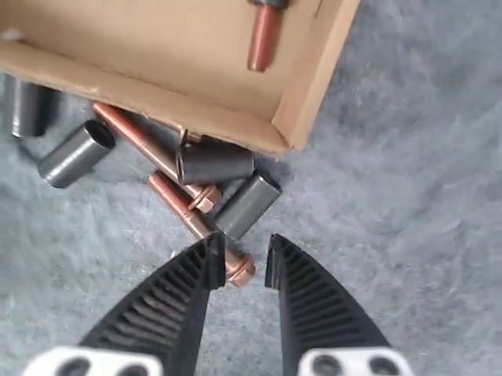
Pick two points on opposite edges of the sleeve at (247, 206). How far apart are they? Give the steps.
Real size ≈ 1.7 cm
Opposite edges: (234, 194), (259, 217)
Apparent size = sqrt((259 - 234)^2 + (217 - 194)^2) = 34 px
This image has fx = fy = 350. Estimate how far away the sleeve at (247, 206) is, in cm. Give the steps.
Distance from the camera = focal length * real size / apparent size = 350 * 1.7 / 34 = 17.5 cm
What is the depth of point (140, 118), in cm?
17.5
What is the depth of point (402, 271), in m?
0.199
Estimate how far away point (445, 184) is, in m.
0.184
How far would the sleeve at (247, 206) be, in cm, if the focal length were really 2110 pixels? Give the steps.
Distance from the camera = focal length * real size / apparent size = 2110 * 1.7 / 34 = 105.5 cm
